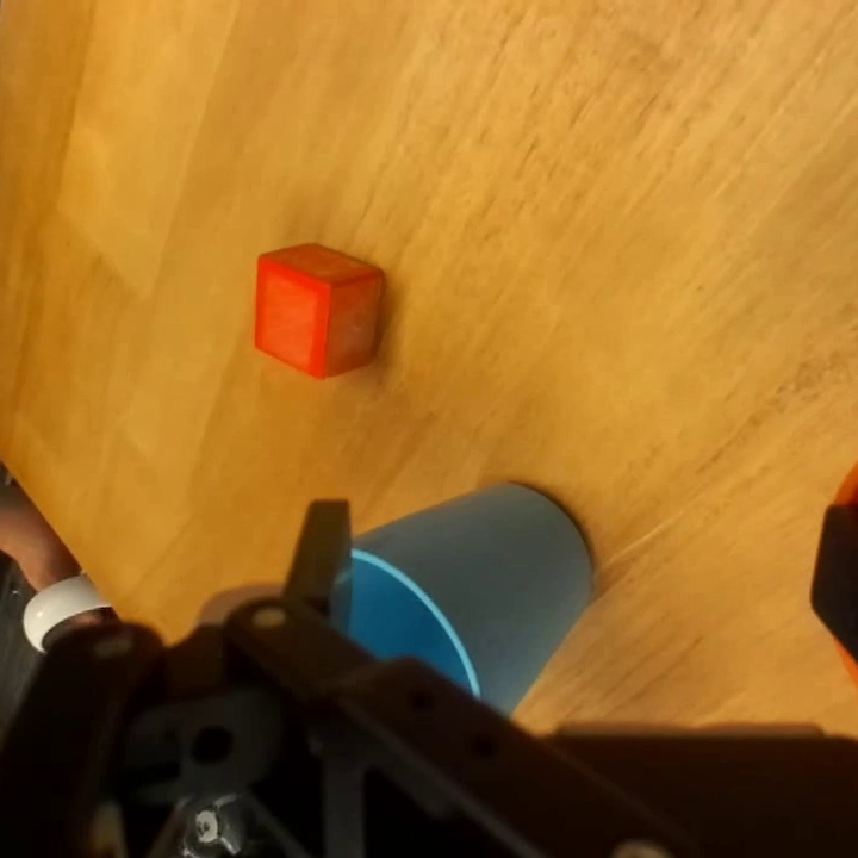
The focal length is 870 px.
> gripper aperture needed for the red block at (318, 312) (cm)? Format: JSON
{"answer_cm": 4.7}
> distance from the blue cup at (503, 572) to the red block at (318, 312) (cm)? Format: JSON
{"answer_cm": 11.0}
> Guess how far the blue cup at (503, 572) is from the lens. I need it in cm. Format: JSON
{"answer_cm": 25.5}
